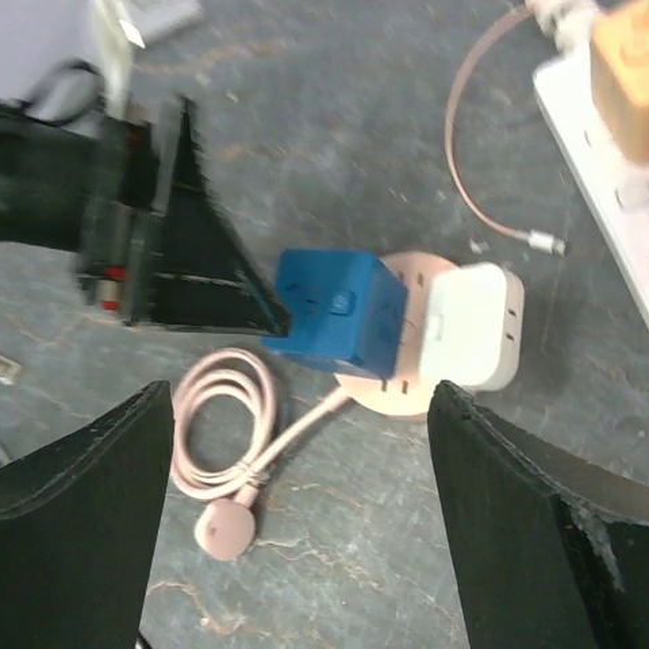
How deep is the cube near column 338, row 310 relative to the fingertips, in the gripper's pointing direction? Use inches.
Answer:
Counting only the direction the gripper points, the cube near column 338, row 310 is ahead of the jaw tips by 4.6in.
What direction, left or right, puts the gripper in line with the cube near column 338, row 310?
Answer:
In this image, the cube near column 338, row 310 sits on the gripper's right.
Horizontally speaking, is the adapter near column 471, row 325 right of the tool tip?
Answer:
yes
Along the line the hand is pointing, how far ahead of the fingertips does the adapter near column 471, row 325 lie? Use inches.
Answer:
Along the tool axis, the adapter near column 471, row 325 sits beyond the tool tip by 4.3in.
